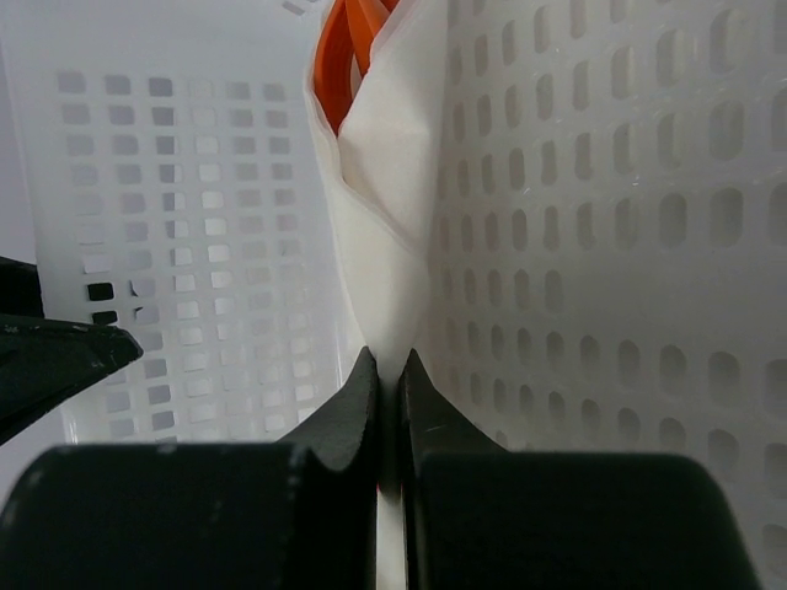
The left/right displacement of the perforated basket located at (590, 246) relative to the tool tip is 2 in to the right.
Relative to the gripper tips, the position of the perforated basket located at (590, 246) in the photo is higher.
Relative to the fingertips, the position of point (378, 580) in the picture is lower.
